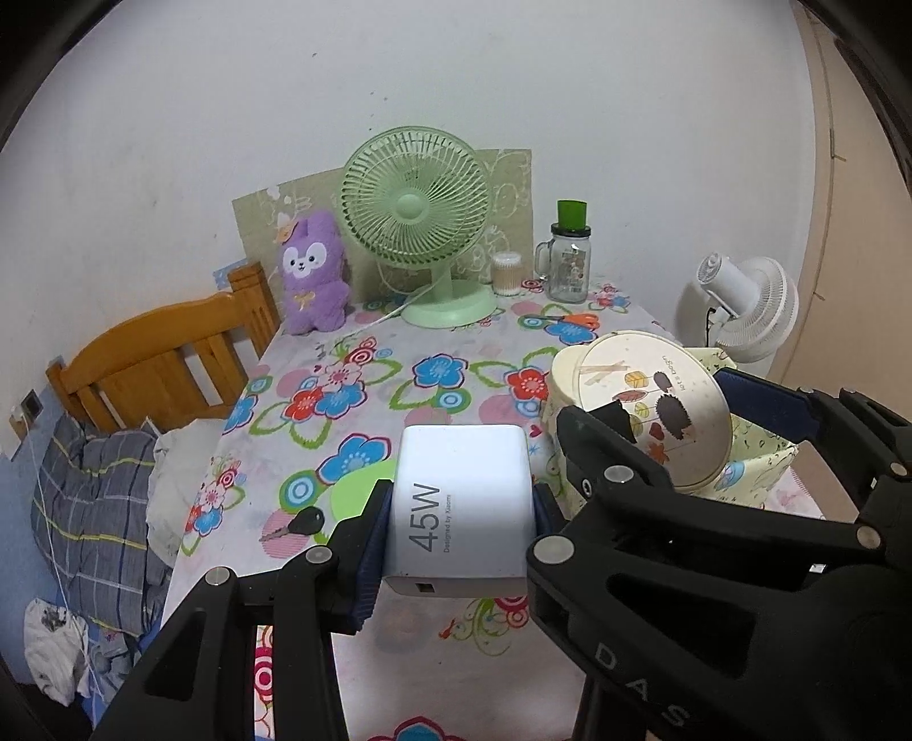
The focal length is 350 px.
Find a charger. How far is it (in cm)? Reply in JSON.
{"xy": [462, 508], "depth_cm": 10.0}
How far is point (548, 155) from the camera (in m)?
0.556
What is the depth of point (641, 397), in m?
0.119
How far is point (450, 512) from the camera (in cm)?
9.9
